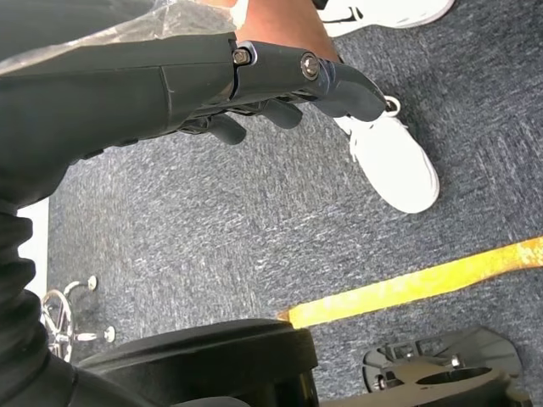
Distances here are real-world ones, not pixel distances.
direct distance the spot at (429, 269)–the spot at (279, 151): 13.0in
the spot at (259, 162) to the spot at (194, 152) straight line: 7.7in
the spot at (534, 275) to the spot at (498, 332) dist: 3.2in
